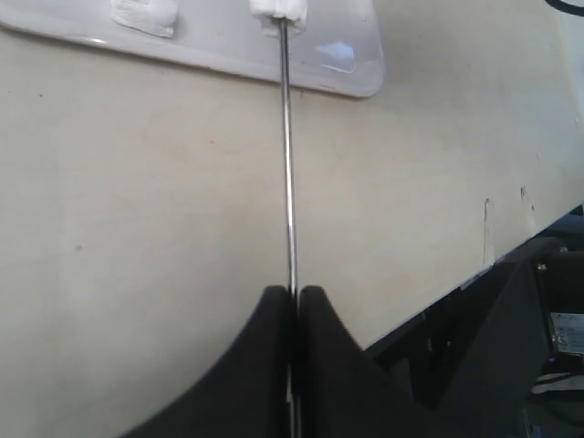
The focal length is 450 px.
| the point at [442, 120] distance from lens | 41 cm |
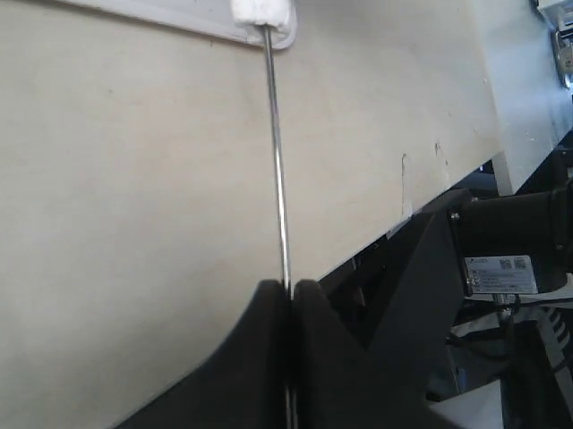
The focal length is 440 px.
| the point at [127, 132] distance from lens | 21 cm |
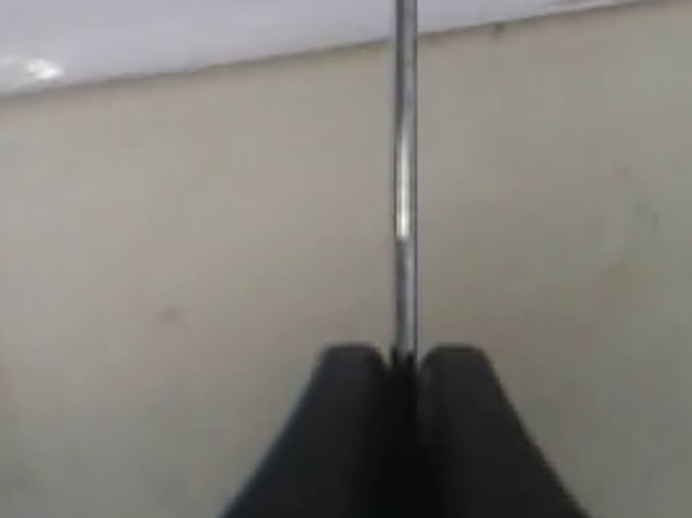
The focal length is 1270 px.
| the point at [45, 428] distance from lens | 18 cm |
